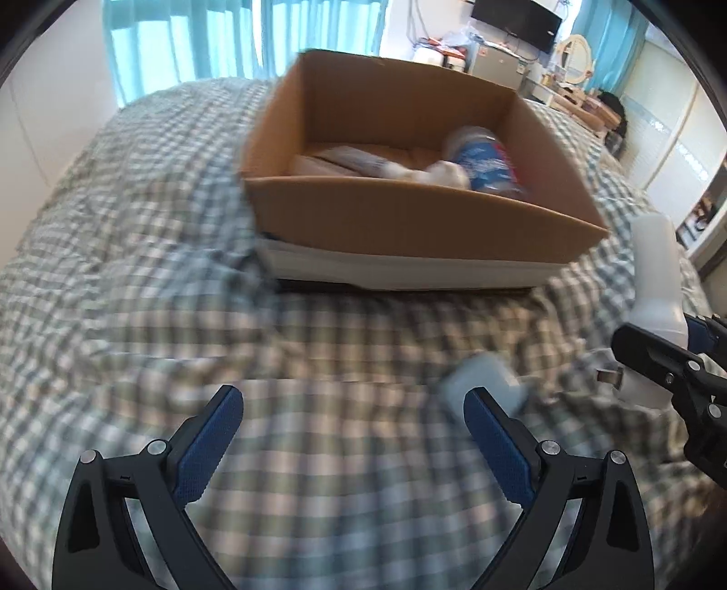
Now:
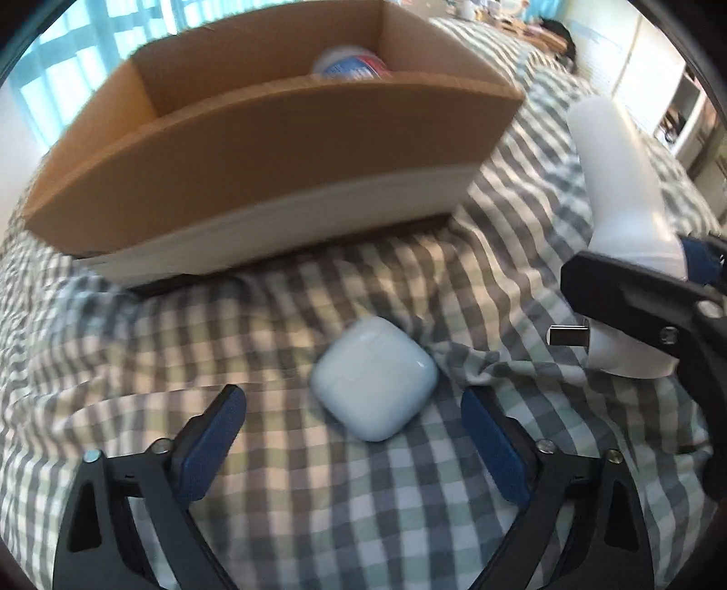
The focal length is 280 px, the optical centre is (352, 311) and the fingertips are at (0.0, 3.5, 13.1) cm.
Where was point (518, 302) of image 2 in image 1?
[569, 358]
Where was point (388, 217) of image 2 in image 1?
[497, 285]
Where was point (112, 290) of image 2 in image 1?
[252, 273]
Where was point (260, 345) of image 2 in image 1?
[405, 356]
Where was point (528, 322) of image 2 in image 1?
[575, 371]
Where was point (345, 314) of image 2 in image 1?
[468, 346]
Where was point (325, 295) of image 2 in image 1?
[456, 329]
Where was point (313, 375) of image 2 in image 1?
[442, 385]
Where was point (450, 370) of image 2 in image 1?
[531, 394]
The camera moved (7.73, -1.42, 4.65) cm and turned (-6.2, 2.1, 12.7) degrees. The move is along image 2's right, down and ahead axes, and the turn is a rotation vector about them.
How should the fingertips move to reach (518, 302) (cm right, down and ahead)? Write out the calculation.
In image 1: (569, 358)
Lens distortion: too large to triangulate
Depth by eye ≈ 12.8 cm
Right of the camera ≈ 8.6 cm
Down from the camera ≈ -0.4 cm
Offset = (right, down, depth) − fingertips = (8.6, -0.4, 12.8) − (0.0, 3.5, 13.1) = (8.6, -3.9, -0.3) cm
Is that point where the fingertips would close? no
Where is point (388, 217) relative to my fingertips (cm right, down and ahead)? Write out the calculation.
In image 1: (497, 285)
Lens distortion: too large to triangulate
Depth by eye ≈ 13.9 cm
Right of the camera ≈ 1.8 cm
Down from the camera ≈ -4.9 cm
Offset = (right, down, depth) − fingertips = (1.8, -4.9, 13.9) − (0.0, 3.5, 13.1) = (1.8, -8.4, 0.8) cm
Is that point where the fingertips would close? no
